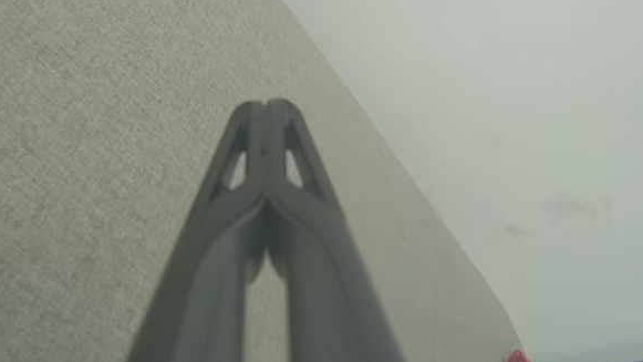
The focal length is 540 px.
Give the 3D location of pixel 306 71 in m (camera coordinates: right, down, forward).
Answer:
(-0.010, -0.078, 0.376)

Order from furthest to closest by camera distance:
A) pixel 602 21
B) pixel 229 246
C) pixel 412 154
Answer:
pixel 412 154, pixel 602 21, pixel 229 246

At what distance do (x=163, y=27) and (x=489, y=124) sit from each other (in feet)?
2.02

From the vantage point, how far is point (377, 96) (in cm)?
76.1

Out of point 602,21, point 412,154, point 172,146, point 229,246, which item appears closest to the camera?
point 229,246

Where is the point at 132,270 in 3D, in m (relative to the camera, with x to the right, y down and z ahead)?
(-0.070, 0.033, 0.204)

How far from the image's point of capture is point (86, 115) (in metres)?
0.20

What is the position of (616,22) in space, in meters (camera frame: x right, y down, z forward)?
(0.363, -0.193, 0.651)

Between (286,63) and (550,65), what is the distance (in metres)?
0.48

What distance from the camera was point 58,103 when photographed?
19.1 centimetres

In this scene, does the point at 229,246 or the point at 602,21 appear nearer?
the point at 229,246

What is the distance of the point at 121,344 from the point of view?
0.637 feet

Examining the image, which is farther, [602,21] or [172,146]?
[602,21]

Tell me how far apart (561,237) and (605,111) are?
26.9cm

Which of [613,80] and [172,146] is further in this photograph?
[613,80]

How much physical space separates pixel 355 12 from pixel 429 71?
0.13 m

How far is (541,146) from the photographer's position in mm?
804

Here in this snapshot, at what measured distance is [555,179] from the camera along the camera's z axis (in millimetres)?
847

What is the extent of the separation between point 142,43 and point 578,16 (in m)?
0.59

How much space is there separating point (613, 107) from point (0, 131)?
0.77 m

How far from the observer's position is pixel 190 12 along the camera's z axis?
27.6 cm

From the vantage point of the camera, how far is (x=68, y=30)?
7.98 inches

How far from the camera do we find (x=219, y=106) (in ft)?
0.89
